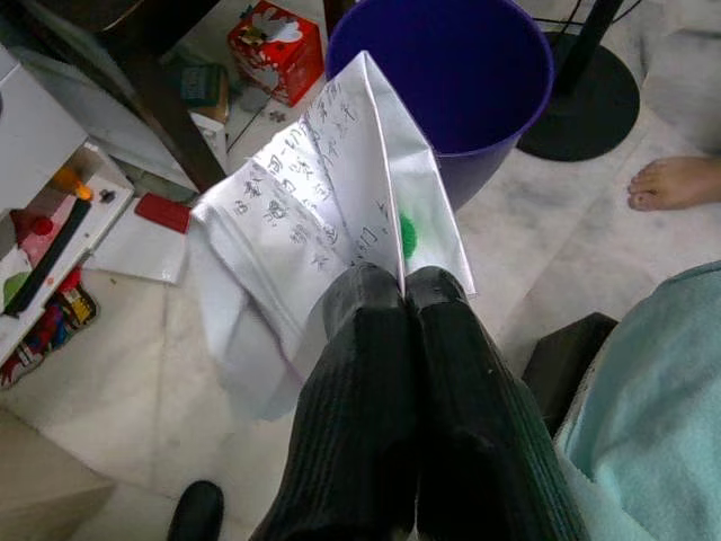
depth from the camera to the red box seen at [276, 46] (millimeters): 824
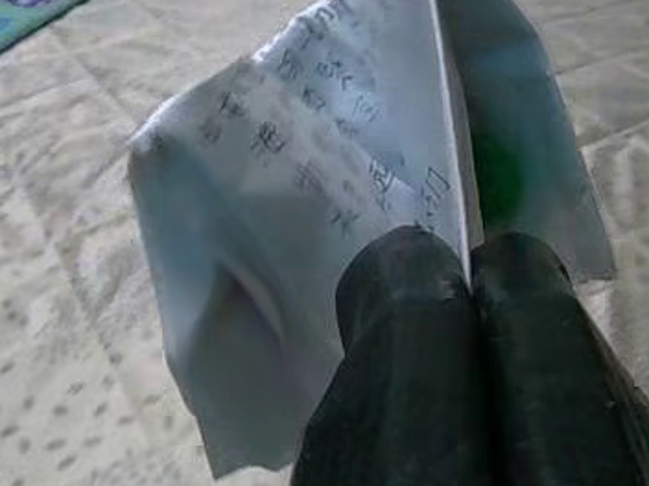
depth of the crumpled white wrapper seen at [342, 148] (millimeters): 136
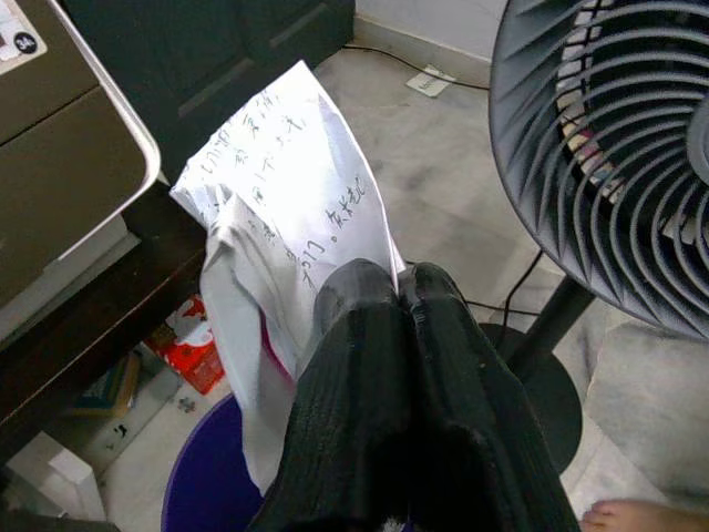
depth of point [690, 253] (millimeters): 242
